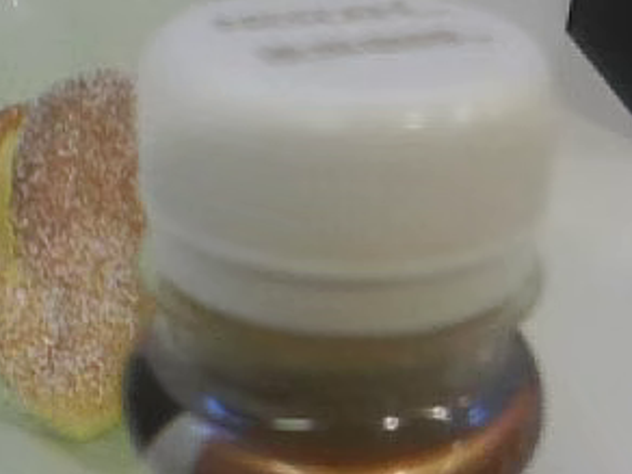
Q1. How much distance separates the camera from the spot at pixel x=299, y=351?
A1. approx. 79 mm

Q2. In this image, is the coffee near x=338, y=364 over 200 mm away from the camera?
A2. no

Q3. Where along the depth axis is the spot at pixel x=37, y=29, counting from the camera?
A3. approx. 355 mm

